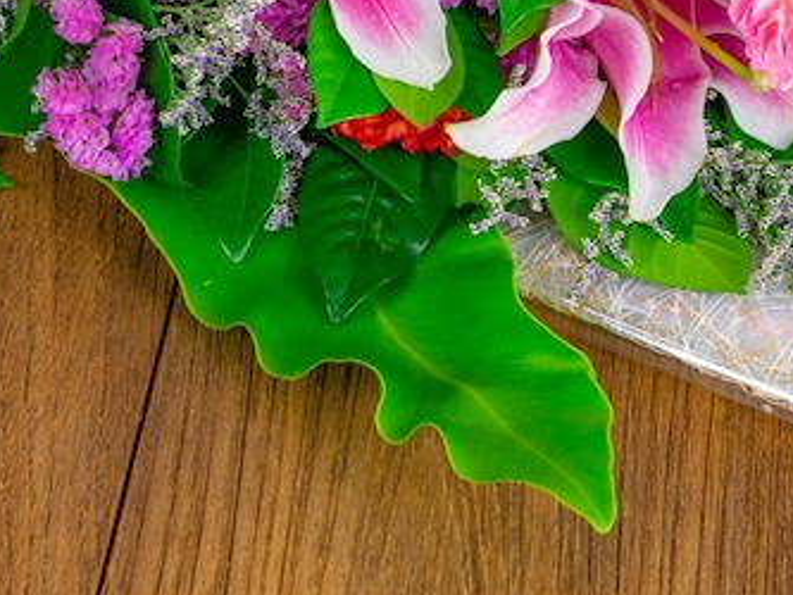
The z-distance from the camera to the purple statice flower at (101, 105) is 855 millimetres.
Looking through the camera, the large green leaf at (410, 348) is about 882 millimetres away.
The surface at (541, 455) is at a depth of 858 millimetres.
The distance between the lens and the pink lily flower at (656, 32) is 819 millimetres.
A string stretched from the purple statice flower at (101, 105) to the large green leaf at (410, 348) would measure 129 millimetres.
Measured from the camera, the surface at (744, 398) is 905 millimetres away.
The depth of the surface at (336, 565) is 896 millimetres.
